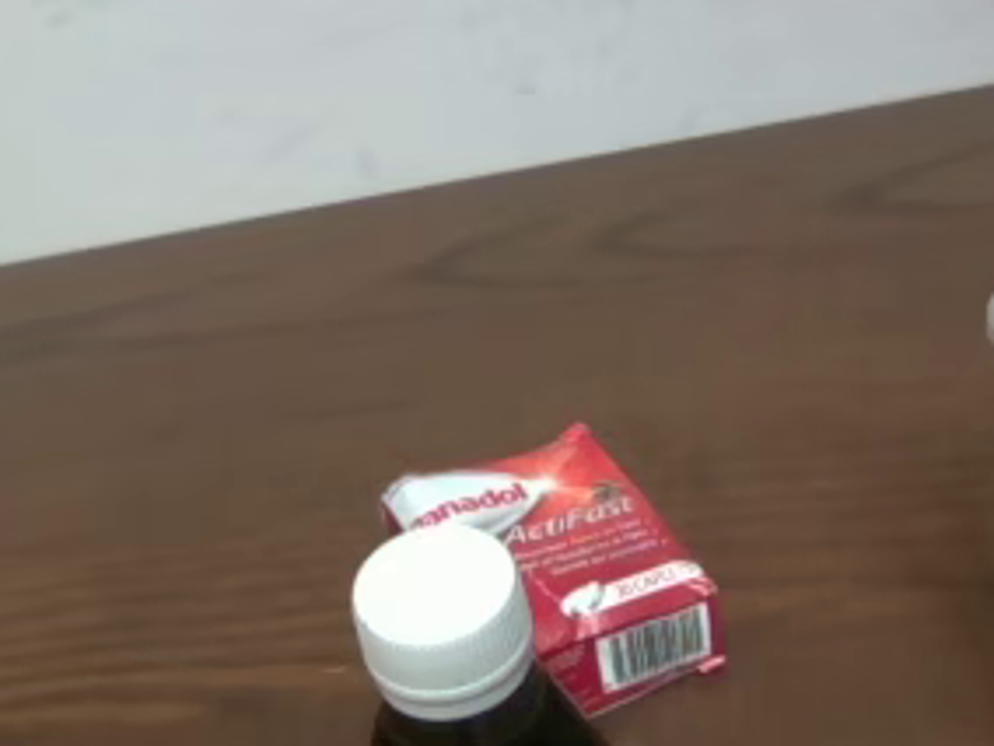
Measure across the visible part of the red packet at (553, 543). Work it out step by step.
Physical size ≈ 8.5 cm
Edges: (476, 466), (684, 674)
Apparent size = √((684 − 476)² + (674 − 466)²) = 294 px
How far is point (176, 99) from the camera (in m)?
0.589
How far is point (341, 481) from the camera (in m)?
0.413
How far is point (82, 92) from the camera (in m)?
0.587
